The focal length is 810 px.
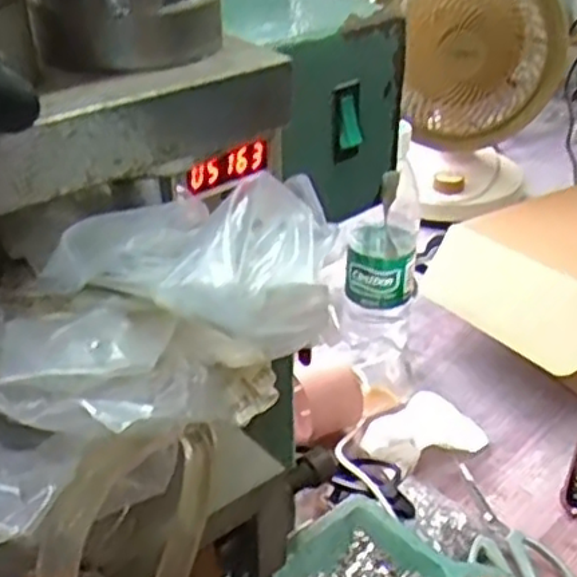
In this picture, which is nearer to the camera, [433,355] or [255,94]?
[255,94]

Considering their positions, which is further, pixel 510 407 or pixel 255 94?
pixel 510 407

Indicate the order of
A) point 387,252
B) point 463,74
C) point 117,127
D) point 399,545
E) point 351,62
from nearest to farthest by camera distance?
point 117,127 < point 351,62 < point 399,545 < point 387,252 < point 463,74

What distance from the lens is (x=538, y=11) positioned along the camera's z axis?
0.917 m

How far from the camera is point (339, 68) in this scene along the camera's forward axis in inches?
12.41

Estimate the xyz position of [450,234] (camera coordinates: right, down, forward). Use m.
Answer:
(0.177, -0.058, 0.882)

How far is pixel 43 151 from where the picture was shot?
0.147 meters

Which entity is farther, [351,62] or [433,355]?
[433,355]

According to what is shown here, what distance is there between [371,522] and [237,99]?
41.0 cm

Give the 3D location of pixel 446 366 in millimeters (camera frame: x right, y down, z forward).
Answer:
(155, 76, 785)

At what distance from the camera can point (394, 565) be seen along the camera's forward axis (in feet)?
1.642

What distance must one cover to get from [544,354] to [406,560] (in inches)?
16.70

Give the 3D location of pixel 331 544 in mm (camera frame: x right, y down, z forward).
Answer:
(27, 164, 513)

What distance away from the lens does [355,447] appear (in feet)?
2.199

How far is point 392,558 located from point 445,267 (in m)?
0.470

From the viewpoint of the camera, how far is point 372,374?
30.46 inches

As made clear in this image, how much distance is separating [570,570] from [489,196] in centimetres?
55.1

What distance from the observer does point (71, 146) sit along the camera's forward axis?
150 millimetres

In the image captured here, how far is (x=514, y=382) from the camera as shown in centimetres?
74.3

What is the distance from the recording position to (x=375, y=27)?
32.0cm

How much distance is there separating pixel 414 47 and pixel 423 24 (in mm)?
43

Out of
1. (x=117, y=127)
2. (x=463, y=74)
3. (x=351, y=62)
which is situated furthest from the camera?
(x=463, y=74)

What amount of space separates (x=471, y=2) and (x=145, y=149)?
3.150 feet
